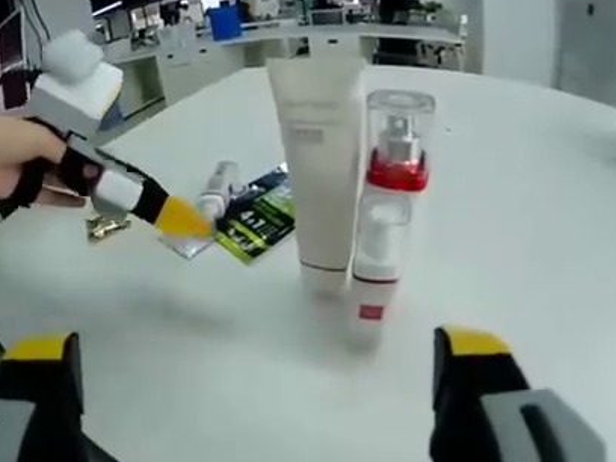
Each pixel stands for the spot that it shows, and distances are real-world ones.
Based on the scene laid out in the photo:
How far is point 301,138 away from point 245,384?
17.4 centimetres

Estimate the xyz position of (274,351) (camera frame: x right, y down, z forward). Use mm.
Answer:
(-23, 92, 230)

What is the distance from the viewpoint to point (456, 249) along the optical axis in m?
0.297

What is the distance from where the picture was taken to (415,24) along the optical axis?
2.855 metres

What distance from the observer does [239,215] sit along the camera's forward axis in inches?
14.11

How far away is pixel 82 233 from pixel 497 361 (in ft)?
1.480

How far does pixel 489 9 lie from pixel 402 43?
1138 mm

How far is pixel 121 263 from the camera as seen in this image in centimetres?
30.6

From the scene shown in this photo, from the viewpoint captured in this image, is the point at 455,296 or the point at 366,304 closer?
the point at 366,304

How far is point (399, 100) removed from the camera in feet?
0.532

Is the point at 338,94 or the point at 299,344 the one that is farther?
the point at 299,344

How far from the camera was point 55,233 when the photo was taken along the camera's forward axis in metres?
0.351

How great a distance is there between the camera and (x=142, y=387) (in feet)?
0.652

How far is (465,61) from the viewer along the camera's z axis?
92.08 inches

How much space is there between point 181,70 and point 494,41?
272.3cm

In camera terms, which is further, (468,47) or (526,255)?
(468,47)

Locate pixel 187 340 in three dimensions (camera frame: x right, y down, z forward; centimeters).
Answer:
(-9.4, 9.2, 23.6)
